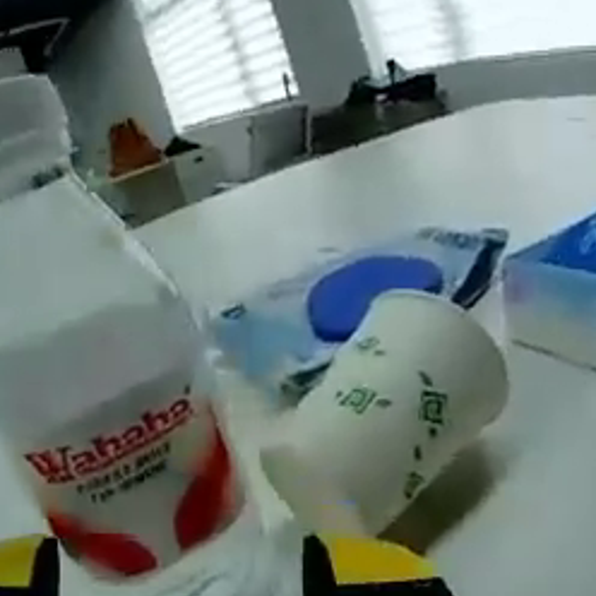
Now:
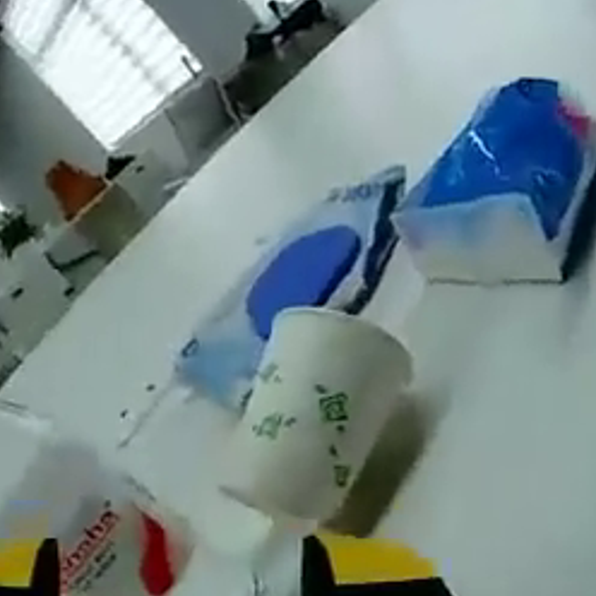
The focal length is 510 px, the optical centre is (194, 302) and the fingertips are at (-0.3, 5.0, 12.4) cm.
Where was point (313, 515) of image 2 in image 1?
[377, 517]
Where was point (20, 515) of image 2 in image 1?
[48, 365]
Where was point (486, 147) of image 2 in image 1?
out of view
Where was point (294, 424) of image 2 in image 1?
[387, 406]
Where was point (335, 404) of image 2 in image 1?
[434, 403]
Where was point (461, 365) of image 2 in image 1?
[538, 428]
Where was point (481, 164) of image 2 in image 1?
out of view
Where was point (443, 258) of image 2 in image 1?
[540, 321]
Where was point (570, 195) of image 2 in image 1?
out of view
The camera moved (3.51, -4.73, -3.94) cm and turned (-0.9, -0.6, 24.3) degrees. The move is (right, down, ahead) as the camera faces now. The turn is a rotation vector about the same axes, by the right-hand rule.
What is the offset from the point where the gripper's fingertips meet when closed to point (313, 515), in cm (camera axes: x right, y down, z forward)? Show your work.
In image 1: (377, 517)
Lens distortion: too large to triangulate
Depth: about 19.3 cm
Right of the camera: about 4.9 cm
Down from the camera: about 8.8 cm
Offset = (right, down, depth) - fingertips = (4.9, 8.8, 19.3) - (-0.3, 5.0, 12.4) = (5.2, 3.8, 6.9) cm
Would closing now pinch that exact spot? no
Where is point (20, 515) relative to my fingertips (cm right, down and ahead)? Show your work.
In image 1: (48, 365)
Lens distortion: too large to triangulate
Depth: about 13.9 cm
Right of the camera: about -5.3 cm
Down from the camera: about 6.5 cm
Offset = (right, down, depth) - fingertips = (-5.3, 6.5, 13.9) - (-0.3, 5.0, 12.4) = (-5.0, 1.5, 1.5) cm
Would closing now pinch that exact spot? no
